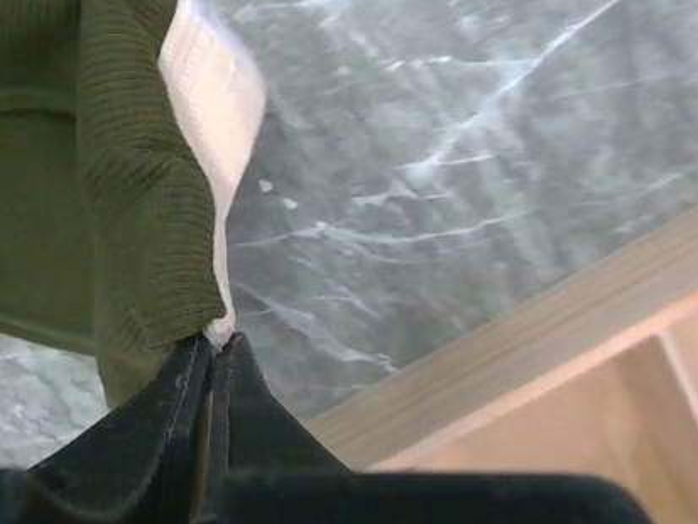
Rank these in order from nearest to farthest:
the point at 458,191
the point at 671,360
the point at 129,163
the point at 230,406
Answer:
the point at 230,406
the point at 129,163
the point at 671,360
the point at 458,191

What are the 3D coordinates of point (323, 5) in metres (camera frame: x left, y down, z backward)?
(0.009, -0.085, -0.243)

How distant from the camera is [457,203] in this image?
0.878 ft

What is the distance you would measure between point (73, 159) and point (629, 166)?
0.194 m

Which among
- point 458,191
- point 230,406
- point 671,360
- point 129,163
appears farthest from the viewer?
point 458,191

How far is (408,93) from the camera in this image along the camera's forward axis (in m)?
0.255

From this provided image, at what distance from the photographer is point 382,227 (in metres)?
0.265

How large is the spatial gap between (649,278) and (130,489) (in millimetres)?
221

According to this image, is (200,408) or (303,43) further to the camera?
(303,43)

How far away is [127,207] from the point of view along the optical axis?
145mm

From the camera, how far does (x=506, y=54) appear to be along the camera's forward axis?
10.17 inches

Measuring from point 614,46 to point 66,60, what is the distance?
0.183 meters

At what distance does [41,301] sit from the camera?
0.242 m

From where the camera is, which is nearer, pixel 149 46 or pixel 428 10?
pixel 149 46

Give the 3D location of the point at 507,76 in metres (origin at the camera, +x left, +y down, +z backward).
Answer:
(-0.053, -0.063, -0.260)

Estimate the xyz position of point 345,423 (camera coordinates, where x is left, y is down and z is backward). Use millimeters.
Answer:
(2, 58, -265)

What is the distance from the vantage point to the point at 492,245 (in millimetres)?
274

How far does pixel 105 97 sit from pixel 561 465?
0.751 feet

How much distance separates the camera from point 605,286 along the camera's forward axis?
0.264 metres

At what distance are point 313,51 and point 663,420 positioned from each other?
0.592 ft

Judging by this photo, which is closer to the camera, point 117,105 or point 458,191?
point 117,105

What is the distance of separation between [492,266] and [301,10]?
4.45 inches

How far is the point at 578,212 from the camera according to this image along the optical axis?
277 millimetres
